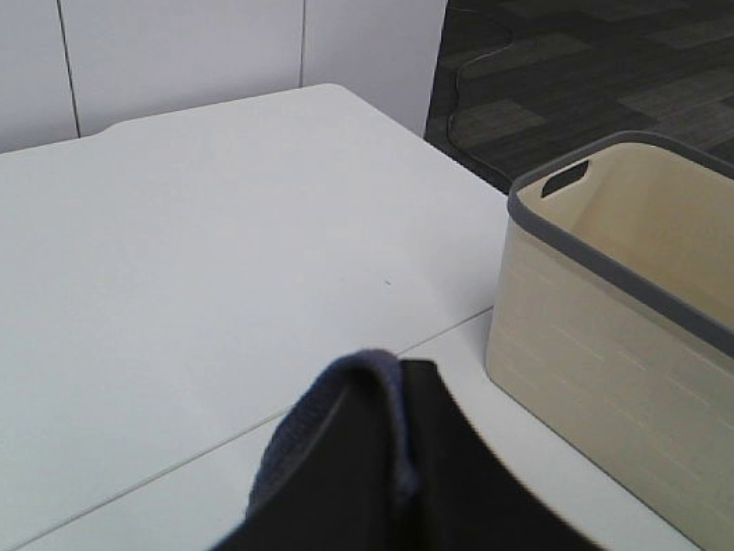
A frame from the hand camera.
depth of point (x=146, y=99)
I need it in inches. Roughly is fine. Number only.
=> 42
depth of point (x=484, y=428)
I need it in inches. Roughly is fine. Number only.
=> 25
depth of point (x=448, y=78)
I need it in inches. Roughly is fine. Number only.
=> 120
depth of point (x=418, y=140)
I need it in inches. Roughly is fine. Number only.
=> 43
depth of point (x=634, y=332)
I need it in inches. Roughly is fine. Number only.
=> 21
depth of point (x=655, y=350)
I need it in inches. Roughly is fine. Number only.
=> 20
